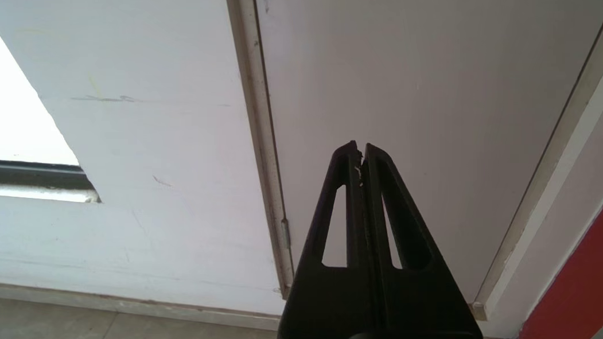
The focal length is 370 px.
The estimated depth of the floor tiles at [100, 331] from the camera is 123 centimeters.
The 3D distance between the floor tiles at [100, 331] and the surface at [193, 216] comes to 66 centimeters.
The surface at [148, 126] and the surface at [170, 336] are 77 centimeters apart.
From the viewpoint of this photo, the surface at [170, 336] is 119 centimeters away.
The surface at [193, 216] has a depth from the camera of 89 centimeters.
In camera coordinates, the surface at [148, 126] has a depth of 73 centimeters.
